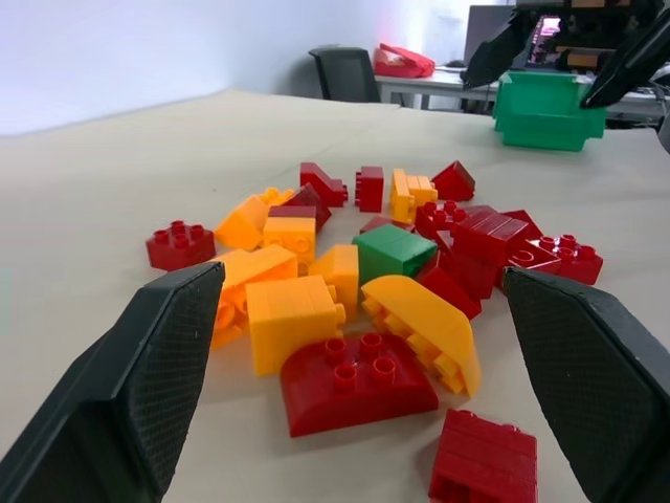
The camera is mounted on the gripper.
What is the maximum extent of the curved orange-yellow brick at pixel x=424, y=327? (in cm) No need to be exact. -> 6 cm
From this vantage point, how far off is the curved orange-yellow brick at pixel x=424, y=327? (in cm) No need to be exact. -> 16 cm
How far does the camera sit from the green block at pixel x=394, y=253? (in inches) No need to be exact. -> 8 in
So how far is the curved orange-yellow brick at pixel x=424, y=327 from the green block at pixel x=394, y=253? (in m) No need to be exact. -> 0.06 m
